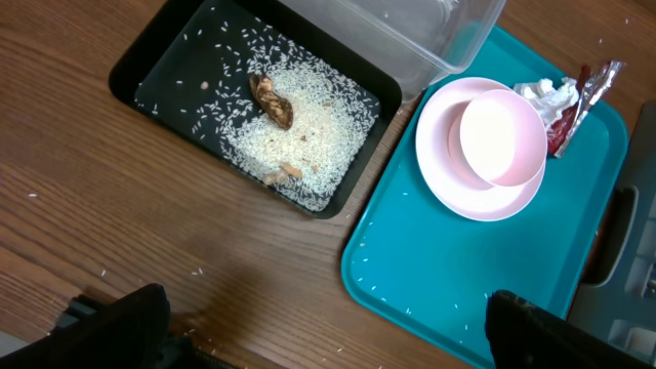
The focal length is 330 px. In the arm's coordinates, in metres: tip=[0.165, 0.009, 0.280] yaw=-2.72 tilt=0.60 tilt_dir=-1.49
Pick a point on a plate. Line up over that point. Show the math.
Plate: pixel (484, 204)
Spot straight below the gripper: (269, 241)
Error right in the image ≈ 0.265 m
Error up in the image ≈ 0.046 m
Image right, in the arm's axes = (cos(yaw), sin(yaw)) = (cos(-2.72), sin(-2.72)) = (-0.912, -0.409)
Image up, in the arm's axes = (-sin(yaw), cos(yaw)) = (0.409, -0.912)
Move = error right × image right + error up × image up = 0.265 × (-0.912, -0.409) + 0.046 × (0.409, -0.912) = (-0.223, -0.150) m
Target = tip + move = (0.165, 0.009) + (-0.223, -0.150) = (-0.058, -0.141) m
Distance to move = √((-0.223)² + (-0.150)²) = 0.269 m
Lined up already (within 0.02 m)? 0.269 ≥ 0.02, so no
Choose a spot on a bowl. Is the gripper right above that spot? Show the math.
Bowl: pixel (502, 127)
Spot straight below the gripper: (269, 241)
Error right in the image ≈ 0.295 m
Error up in the image ≈ 0.146 m
Image right, in the arm's axes = (cos(yaw), sin(yaw)) = (cos(-2.72), sin(-2.72)) = (-0.912, -0.409)
Image up, in the arm's axes = (-sin(yaw), cos(yaw)) = (0.409, -0.912)
Move = error right × image right + error up × image up = 0.295 × (-0.912, -0.409) + 0.146 × (0.409, -0.912) = (-0.209, -0.254) m
Target = tip + move = (0.165, 0.009) + (-0.209, -0.254) = (-0.044, -0.245) m
Distance to move = √((-0.209)² + (-0.254)²) = 0.329 m
Lined up (within 0.02 m)? 0.329 ≥ 0.02, so no
